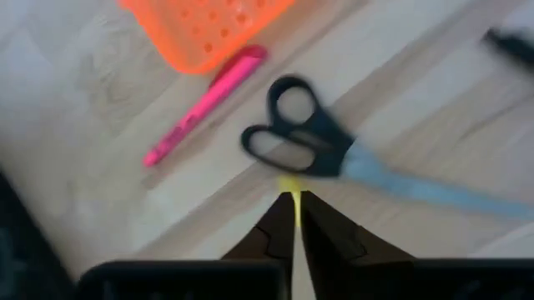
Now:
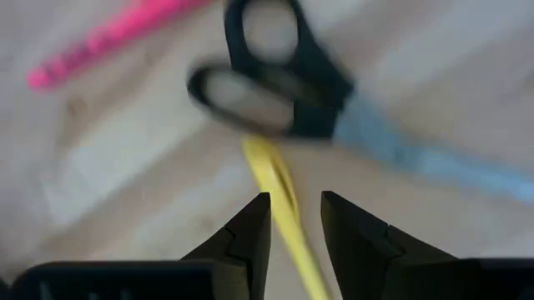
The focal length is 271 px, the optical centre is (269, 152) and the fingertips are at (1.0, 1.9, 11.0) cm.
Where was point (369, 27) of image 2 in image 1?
[361, 100]
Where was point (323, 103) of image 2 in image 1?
[333, 151]
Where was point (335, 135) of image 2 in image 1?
[342, 173]
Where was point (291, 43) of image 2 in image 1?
[310, 112]
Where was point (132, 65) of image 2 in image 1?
[201, 129]
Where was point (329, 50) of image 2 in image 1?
[335, 115]
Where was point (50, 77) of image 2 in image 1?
[158, 154]
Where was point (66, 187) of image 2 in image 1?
[145, 218]
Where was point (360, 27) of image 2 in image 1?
[356, 99]
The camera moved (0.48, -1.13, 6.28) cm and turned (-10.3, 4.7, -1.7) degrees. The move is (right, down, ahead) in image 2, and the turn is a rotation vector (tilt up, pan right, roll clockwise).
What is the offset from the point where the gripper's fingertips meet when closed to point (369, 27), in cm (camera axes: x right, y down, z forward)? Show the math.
In image 1: (361, 100)
Lens distortion: small
Corrected for the turn = (361, 100) rotated by (10.3, -4.7, 1.7) degrees = (343, 52)
Disparity in x = 343 − 369 = -26 px
Pixels from centre = 343 − 269 = 74 px
Depth = (focal length × move right − pixels from centre × move ahead) ÷ disparity = (271 × 0.48 − 74 × 6.28) ÷ (-26) = (130.08 − 464.72) ÷ (-26) = -334.64 ÷ (-26) = 12.9 cm
Right of the camera = (x − centre x) × depth ÷ focal length = (369 − 269) × 12.9 ÷ 271 = 4.8 cm
Down from the camera = (y − centre y) × depth ÷ focal length = (27 − 152) × 12.9 ÷ 271 = -6.0 cm
Offset = (right, down, depth) − fingertips = (4.8, -6.0, 12.9) − (1.0, 1.9, 11.0) = (3.8, -7.9, 1.9) cm
Would the fingertips close on that exact spot? no
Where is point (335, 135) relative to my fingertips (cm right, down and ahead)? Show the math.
In image 1: (342, 173)
Lens distortion: small, but the shift is too small to rely on once the turn is undone
Estimated depth ≈ 14.0 cm
Right of the camera = (x − centre x) × depth ÷ focal length = (335 − 269) × 14.0 ÷ 271 = 3.4 cm
Down from the camera = (y − centre y) × depth ÷ focal length = (135 − 152) × 14.0 ÷ 271 = -0.9 cm
Offset = (right, down, depth) − fingertips = (3.4, -0.9, 14.0) − (1.0, 1.9, 11.0) = (2.4, -2.8, 3.0) cm
Would the fingertips close on that exact spot? no
